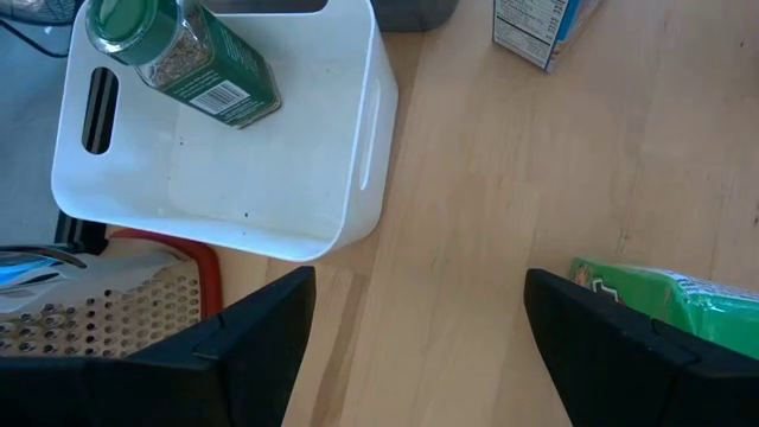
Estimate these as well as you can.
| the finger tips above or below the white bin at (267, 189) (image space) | below |
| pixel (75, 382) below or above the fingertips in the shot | below |
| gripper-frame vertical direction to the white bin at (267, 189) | down |
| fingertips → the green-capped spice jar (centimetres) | 17.7 |
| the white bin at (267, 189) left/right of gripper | left |
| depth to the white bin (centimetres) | 28.0 |
